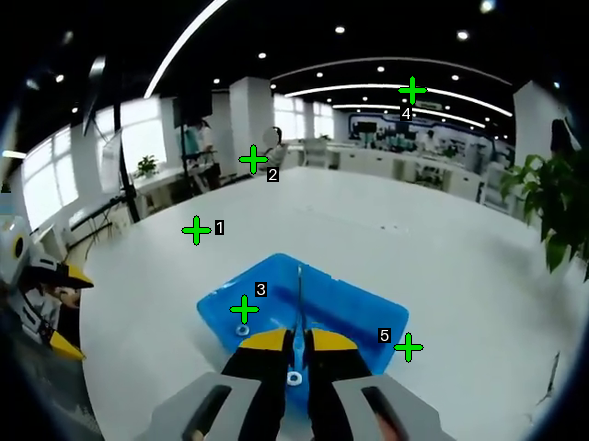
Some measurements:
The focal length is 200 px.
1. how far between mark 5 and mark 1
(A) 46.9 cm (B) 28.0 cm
(A) 46.9 cm
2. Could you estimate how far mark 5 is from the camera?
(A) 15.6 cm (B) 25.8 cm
(A) 15.6 cm
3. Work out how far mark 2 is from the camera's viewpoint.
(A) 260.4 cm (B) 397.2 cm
(B) 397.2 cm
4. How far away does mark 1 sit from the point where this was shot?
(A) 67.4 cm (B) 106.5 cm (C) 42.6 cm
(C) 42.6 cm
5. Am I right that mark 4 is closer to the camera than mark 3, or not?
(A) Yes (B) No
(B) No
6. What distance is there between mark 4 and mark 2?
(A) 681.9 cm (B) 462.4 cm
(B) 462.4 cm
